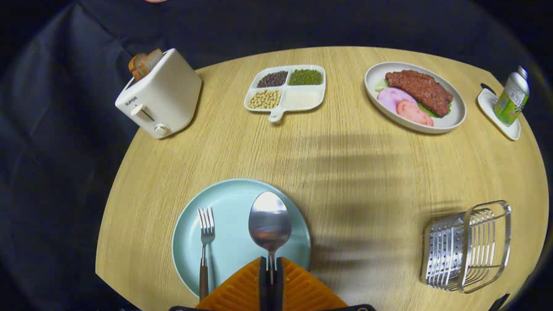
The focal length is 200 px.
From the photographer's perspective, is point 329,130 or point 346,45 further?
point 346,45

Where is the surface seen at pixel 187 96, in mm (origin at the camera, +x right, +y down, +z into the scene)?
(-213, -170, 441)

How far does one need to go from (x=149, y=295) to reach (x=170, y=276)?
9.2 cm

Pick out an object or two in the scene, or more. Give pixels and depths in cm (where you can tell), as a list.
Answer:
- spoon [270,227]
- round plate [229,219]: 27.9 cm
- white toaster [161,95]: 35.4 cm
- fork [205,243]: 25.7 cm
- wire cutlery holder [466,246]
- wooden counter [352,163]: 28.0 cm

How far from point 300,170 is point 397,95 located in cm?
23.8

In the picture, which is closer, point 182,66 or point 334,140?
point 334,140

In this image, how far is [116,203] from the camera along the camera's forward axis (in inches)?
15.35

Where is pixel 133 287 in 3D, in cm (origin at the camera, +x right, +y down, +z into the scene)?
(-30.2, 30.3, 24.6)

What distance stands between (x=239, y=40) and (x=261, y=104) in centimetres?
43.0

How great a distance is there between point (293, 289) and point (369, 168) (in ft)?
0.75

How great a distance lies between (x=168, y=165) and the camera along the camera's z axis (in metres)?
0.40

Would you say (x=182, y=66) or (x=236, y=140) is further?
(x=182, y=66)

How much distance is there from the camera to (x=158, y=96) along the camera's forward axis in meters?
0.35

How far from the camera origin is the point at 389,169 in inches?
10.11

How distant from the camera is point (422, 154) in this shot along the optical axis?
9.80 inches

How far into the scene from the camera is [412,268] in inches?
6.79

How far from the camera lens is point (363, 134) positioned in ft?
0.99

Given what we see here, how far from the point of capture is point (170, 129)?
0.43 m
